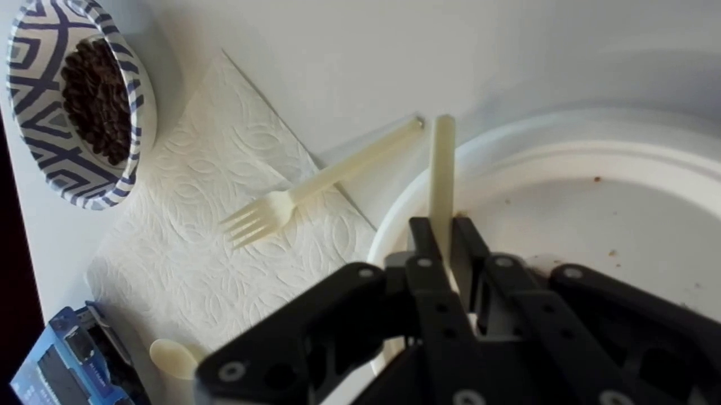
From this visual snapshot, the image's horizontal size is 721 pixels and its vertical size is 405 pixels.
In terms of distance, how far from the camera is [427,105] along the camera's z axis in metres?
0.212

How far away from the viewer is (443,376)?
0.243 feet

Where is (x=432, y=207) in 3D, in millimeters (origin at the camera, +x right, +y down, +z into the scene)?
(28, 1, 166)

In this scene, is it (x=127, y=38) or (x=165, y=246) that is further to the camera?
(x=165, y=246)

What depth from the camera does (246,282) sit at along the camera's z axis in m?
0.301

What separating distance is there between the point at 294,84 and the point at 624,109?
169 millimetres

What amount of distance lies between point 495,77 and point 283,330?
156 mm

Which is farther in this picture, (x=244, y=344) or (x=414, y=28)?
(x=414, y=28)

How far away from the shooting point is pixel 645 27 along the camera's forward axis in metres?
0.166

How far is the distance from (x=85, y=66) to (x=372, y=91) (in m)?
0.240

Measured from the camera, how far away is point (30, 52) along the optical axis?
30.4cm

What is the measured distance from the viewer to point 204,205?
0.984ft

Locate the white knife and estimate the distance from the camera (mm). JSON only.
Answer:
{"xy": [442, 163], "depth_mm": 166}

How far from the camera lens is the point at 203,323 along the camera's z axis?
33.3cm

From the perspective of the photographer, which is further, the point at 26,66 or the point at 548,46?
the point at 26,66

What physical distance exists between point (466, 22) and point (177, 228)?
0.252 metres

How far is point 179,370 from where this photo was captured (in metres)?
0.351

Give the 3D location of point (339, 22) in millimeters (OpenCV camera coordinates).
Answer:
(-13, -98, 222)
